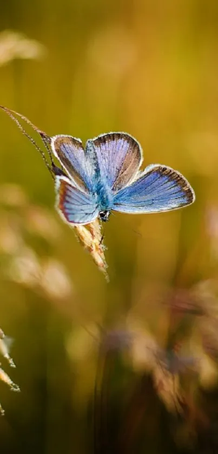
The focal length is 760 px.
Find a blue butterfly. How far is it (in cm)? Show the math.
Pixel: (113, 179)
Endpoints: (57, 171), (194, 194)
Apparent size = √((194 - 57)² + (194 - 171)²) = 139 px
Real size ≈ 2.5 cm
Depth = focal length × real size / apparent size = 760 × 2.5 / 139 = 13.7 cm
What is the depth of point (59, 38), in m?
0.154
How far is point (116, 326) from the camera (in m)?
0.168
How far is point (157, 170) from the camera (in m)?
0.138
